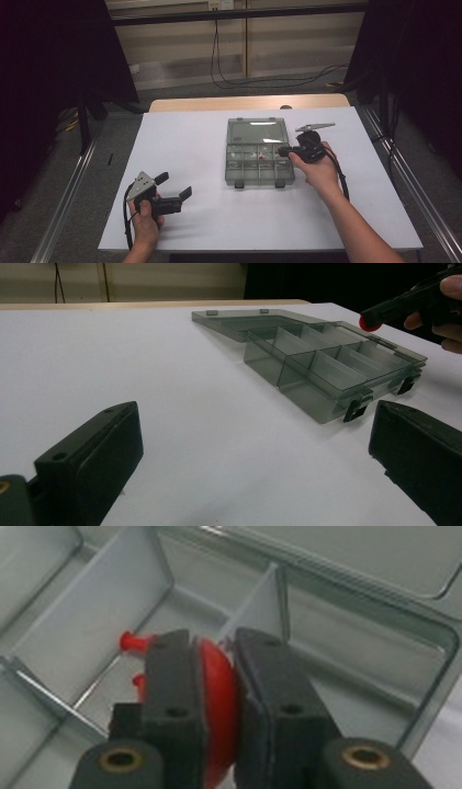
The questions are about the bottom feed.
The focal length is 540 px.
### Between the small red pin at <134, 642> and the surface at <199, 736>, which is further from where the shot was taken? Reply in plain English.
It would be the small red pin at <134, 642>.

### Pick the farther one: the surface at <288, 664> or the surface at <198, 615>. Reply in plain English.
The surface at <198, 615> is further away.

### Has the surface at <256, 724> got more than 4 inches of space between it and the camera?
nope

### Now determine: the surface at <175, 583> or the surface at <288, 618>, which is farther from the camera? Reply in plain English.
The surface at <175, 583> lies farther out.

